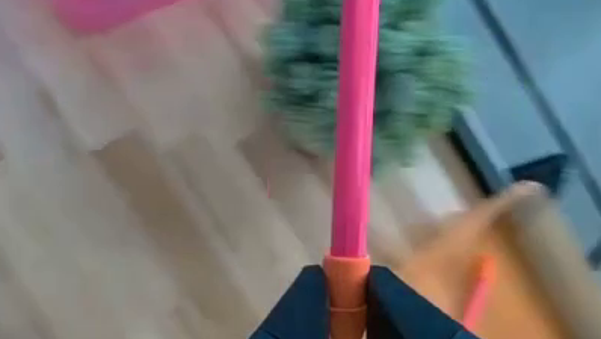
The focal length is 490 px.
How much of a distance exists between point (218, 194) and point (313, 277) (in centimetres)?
27.0

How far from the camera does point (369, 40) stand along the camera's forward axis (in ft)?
0.310

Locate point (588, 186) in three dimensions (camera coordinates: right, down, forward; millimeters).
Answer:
(1146, 70, 1931)

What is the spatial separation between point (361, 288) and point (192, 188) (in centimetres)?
27.1

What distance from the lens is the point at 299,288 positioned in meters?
0.091

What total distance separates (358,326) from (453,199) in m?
0.372

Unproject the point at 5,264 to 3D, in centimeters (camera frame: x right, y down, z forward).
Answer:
(-17.9, 5.7, 29.3)

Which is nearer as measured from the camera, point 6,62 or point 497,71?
point 6,62

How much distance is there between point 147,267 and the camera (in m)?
0.325

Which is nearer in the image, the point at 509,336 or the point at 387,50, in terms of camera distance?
the point at 387,50

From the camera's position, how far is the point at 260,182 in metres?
0.377

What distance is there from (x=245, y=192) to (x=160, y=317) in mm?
107

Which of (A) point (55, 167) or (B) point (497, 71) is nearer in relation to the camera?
(A) point (55, 167)

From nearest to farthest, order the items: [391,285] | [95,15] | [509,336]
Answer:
[391,285], [95,15], [509,336]

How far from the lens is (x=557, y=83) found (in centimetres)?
200.0

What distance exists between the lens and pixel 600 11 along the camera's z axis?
226.6 centimetres

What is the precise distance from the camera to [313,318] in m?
0.078

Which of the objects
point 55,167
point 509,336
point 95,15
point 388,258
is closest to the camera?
point 55,167

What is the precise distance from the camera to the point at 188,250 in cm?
34.0

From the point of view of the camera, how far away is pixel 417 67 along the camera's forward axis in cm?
29.1

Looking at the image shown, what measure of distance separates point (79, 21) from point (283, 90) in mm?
161

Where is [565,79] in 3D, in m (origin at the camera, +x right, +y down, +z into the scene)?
(1.090, -0.367, 2.025)

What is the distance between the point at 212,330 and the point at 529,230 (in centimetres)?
29.4
